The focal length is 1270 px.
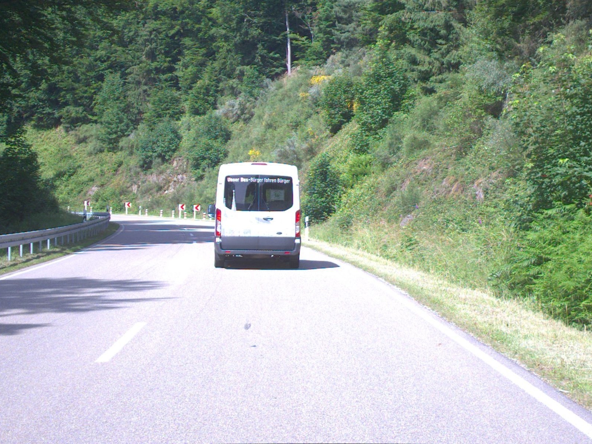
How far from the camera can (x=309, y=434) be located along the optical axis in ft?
27.6

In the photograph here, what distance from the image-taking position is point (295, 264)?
100ft

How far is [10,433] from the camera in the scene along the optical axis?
27.4 feet

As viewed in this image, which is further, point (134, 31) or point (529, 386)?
point (134, 31)

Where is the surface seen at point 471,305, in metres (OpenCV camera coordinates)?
(2.59, 1.23, 18.74)

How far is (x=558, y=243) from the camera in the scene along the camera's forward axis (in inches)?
856

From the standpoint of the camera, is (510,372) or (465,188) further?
(465,188)

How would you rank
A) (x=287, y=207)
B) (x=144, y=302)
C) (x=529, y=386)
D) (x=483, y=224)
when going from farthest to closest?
(x=483, y=224) > (x=287, y=207) > (x=144, y=302) > (x=529, y=386)

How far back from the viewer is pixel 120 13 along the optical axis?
4795 cm

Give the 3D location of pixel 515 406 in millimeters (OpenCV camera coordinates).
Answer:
(1667, 1393, 9598)

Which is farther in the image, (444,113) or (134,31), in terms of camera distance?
(444,113)

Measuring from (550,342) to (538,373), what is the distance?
219 cm

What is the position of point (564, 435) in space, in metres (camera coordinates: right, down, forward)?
(1.78, 1.40, 8.37)

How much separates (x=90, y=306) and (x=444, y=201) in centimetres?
3219

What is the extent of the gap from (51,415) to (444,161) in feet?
152

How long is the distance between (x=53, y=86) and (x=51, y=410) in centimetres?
4030

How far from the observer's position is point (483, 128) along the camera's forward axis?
2204 inches

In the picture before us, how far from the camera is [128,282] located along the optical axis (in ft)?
78.1

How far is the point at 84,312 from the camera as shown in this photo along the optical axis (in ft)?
57.7

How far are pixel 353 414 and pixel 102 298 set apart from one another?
1120 cm

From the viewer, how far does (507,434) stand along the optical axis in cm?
843

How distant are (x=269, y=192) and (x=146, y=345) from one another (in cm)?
1511

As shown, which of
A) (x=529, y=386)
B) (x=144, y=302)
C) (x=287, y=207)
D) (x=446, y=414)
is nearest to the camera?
(x=446, y=414)
